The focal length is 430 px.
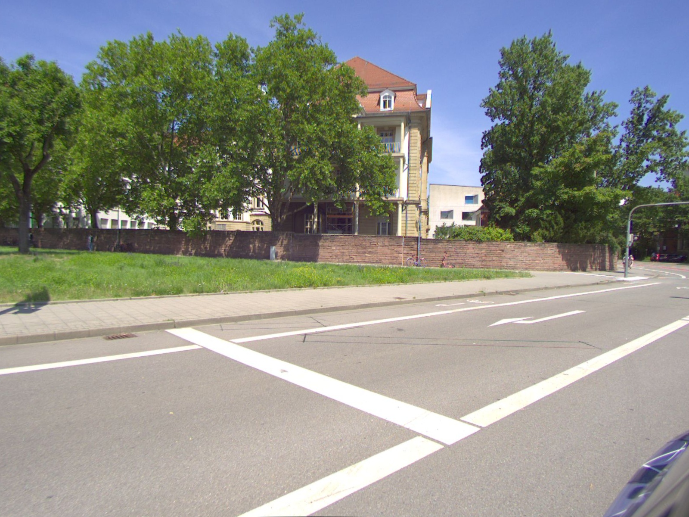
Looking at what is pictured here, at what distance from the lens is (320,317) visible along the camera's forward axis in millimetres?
9830

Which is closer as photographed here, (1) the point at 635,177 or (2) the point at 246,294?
(2) the point at 246,294

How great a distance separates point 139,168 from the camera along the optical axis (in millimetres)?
40892

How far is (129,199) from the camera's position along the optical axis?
40991mm

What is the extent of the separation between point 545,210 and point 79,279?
36.8 m

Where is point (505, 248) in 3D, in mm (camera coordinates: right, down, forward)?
(12623, -790, 34871)

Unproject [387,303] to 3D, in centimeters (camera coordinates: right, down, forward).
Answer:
(122, 126, 1254)

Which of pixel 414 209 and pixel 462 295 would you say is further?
pixel 414 209

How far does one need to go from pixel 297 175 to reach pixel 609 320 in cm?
2466

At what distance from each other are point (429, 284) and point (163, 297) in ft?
35.2

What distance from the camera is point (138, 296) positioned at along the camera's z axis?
10.4 meters

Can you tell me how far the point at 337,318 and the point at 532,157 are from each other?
40602 millimetres

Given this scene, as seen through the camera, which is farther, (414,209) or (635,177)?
(414,209)

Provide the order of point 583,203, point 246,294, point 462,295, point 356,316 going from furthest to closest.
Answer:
point 583,203, point 462,295, point 246,294, point 356,316

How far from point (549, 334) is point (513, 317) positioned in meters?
2.08

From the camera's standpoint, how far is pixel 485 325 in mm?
9243

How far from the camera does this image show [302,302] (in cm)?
1128

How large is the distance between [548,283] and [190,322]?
18102 millimetres

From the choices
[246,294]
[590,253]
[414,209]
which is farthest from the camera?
[414,209]

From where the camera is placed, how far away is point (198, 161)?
31.5 metres

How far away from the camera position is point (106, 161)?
3600 cm

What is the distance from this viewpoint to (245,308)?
9.96 metres

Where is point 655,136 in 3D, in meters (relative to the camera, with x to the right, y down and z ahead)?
(26.23, -9.98, 38.27)
